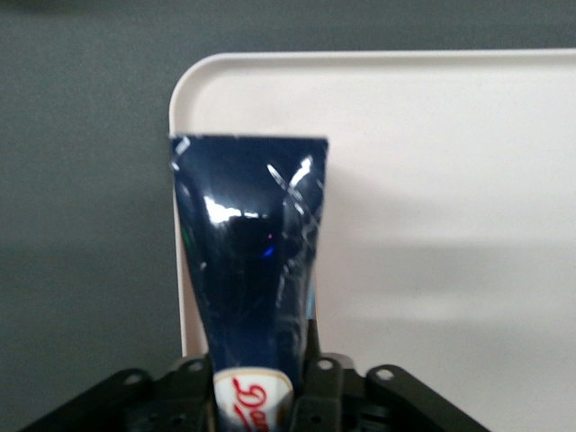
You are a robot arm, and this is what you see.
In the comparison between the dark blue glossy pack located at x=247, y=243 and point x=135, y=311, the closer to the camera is the dark blue glossy pack located at x=247, y=243.
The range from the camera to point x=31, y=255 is 0.210 meters.
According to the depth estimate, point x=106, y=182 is 0.202 meters from the camera.
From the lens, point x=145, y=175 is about 0.201 meters away.
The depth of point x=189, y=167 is 0.087 meters.
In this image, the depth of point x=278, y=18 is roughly 0.186 meters.
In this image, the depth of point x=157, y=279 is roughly 0.209 meters.
